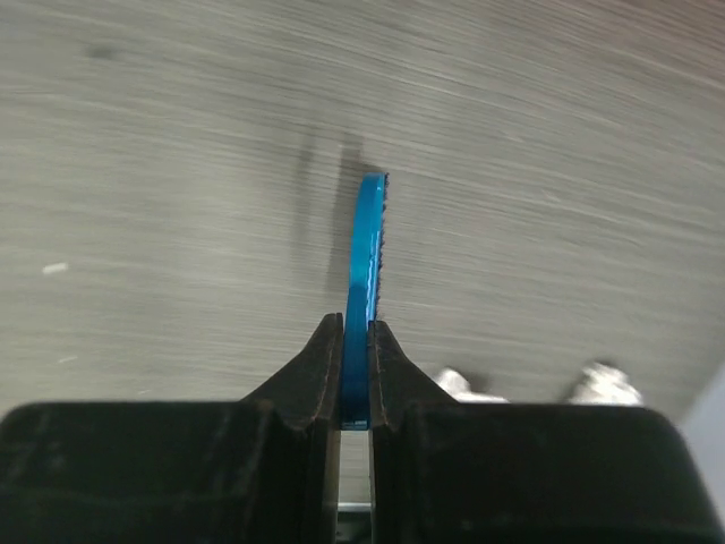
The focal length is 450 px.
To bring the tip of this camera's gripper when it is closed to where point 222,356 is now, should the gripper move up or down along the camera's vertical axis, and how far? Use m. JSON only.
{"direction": "down", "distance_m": 0.037}

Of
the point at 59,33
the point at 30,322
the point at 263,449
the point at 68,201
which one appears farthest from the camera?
the point at 30,322

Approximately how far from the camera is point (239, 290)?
26.9 cm

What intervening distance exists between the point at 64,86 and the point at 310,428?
22.2 cm

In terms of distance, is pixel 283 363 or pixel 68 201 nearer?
pixel 68 201

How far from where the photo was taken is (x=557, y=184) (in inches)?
10.75

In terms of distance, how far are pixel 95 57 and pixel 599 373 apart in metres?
0.386

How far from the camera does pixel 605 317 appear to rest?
33.3cm

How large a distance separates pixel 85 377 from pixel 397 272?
8.19 inches

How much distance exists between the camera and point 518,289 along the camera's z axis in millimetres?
306

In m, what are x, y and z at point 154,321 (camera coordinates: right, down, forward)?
(-0.127, 0.030, 0.268)

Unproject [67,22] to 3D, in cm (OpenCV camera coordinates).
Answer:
(-13.0, -11.0, 19.3)

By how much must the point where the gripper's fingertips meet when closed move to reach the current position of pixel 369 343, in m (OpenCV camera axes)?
(0.004, 0.001, -0.035)

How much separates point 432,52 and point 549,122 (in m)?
0.082

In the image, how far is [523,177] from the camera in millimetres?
267

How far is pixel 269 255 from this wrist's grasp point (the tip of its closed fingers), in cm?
12.7

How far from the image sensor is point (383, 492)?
0.198 feet

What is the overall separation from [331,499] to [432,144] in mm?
201

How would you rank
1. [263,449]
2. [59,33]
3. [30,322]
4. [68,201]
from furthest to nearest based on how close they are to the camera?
[30,322], [68,201], [59,33], [263,449]

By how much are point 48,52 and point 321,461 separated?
224 millimetres

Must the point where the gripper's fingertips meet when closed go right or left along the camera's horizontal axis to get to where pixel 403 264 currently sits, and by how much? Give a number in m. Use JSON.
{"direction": "right", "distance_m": 0.028}

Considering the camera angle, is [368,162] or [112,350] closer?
[368,162]

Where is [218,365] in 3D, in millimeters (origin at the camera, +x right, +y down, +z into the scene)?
(-96, 62, 291)

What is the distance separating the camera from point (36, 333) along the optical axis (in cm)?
25.8

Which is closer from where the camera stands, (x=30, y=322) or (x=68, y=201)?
(x=68, y=201)

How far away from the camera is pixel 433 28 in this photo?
0.721 ft

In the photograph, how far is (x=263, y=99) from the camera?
22.1cm
